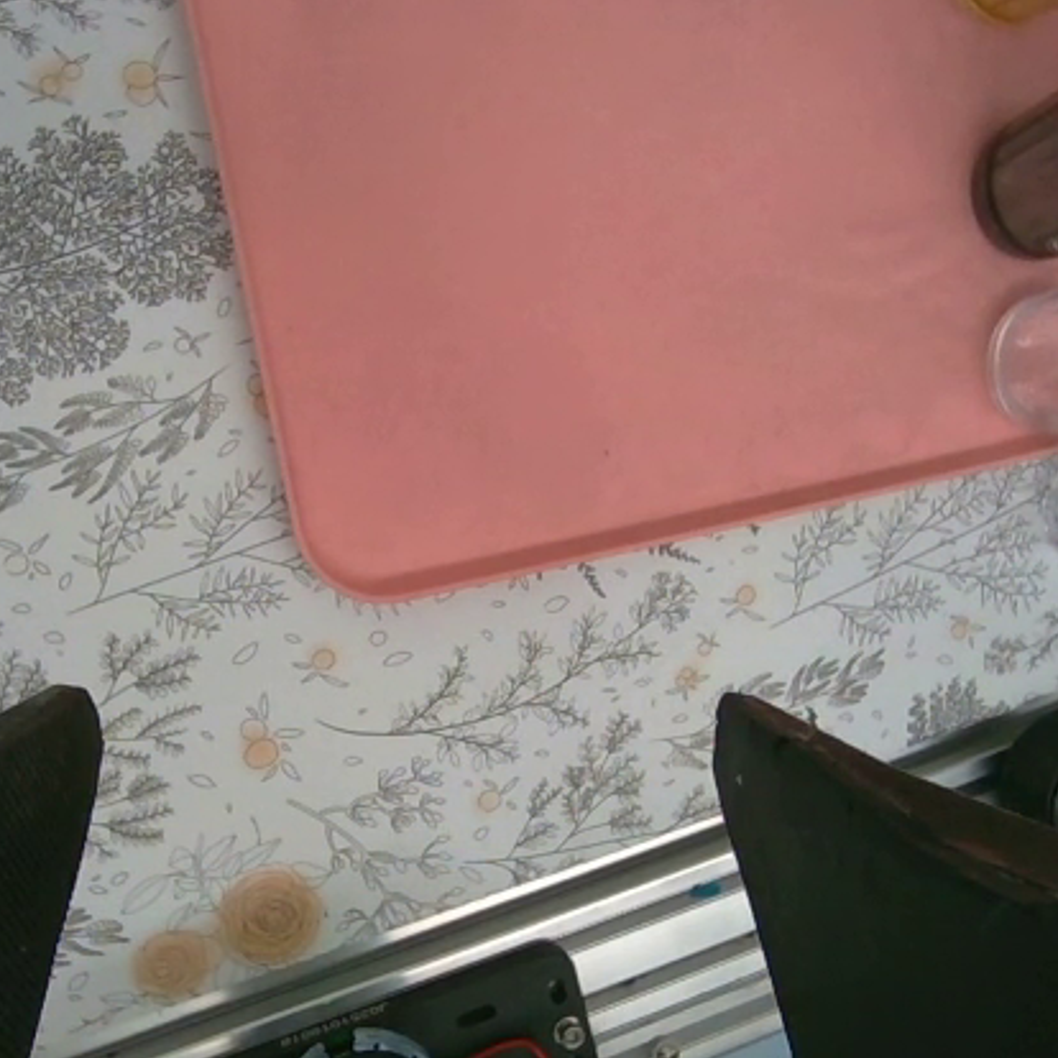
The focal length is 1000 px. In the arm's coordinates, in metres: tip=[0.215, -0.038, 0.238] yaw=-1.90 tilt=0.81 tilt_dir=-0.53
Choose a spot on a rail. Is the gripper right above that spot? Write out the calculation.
Rail: pixel (698, 931)
Spot straight below the gripper: (284, 588)
Gap right in the picture ≈ 0.176 m
Gap up in the picture ≈ -0.152 m
Picture right, in the arm's axes = (cos(yaw), sin(yaw)) = (cos(-1.90), sin(-1.90)) = (-0.323, -0.946)
Picture up, in the arm's axes = (-sin(yaw), cos(yaw)) = (0.946, -0.323)
Move = gap right · picture right + gap up · picture up = 0.176 · (-0.323, -0.946) + (-0.152) · (0.946, -0.323) = (-0.201, -0.117) m
Target = tip + move = (0.215, -0.038) + (-0.201, -0.117) = (0.014, -0.155) m
Distance to move = √((-0.201)² + (-0.117)²) = 0.233 m
Lined up (within 0.02 m)? 0.233 ≥ 0.02, so no
